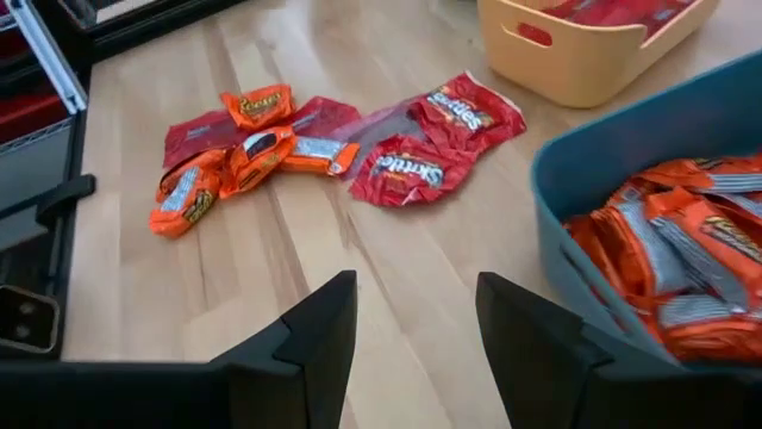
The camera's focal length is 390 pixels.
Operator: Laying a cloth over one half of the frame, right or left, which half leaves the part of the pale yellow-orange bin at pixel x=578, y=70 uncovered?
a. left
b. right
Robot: a
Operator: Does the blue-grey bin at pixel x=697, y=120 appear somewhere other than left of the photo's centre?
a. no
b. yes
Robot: b
